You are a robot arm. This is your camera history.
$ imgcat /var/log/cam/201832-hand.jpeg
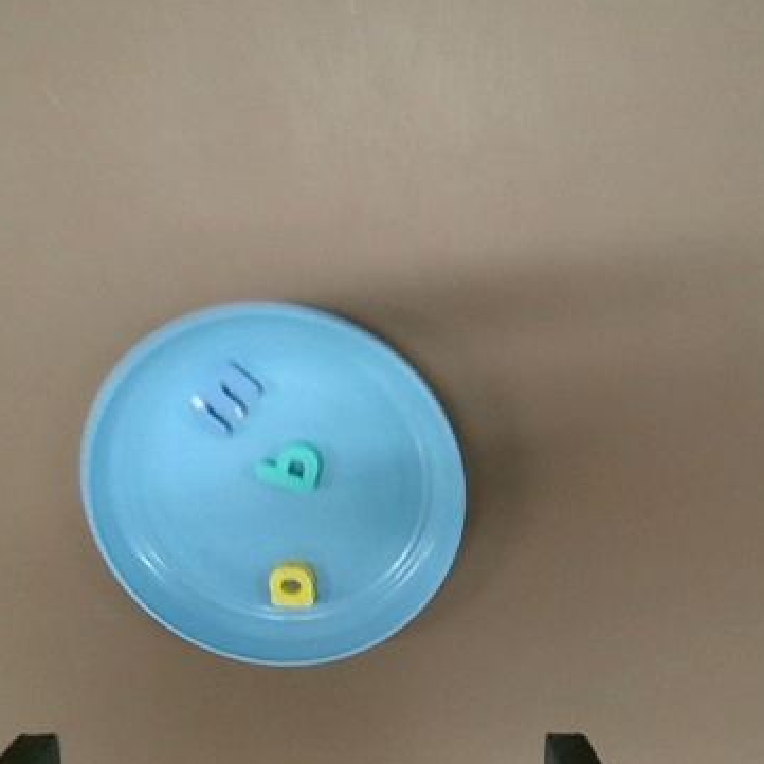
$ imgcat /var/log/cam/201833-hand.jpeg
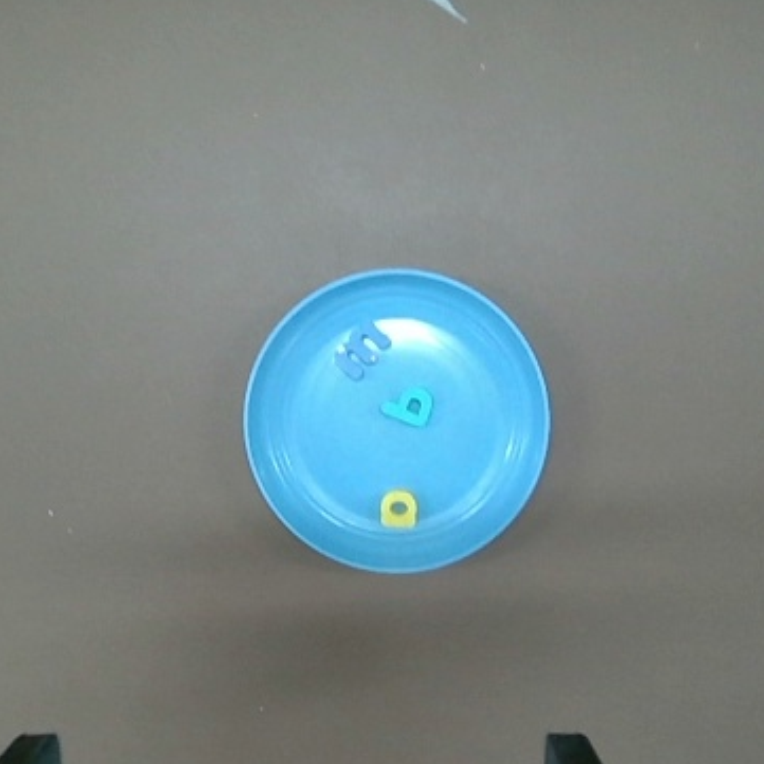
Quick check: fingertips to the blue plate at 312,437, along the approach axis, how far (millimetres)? 389 millimeters
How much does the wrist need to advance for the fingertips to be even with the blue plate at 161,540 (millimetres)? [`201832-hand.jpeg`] 284 millimeters
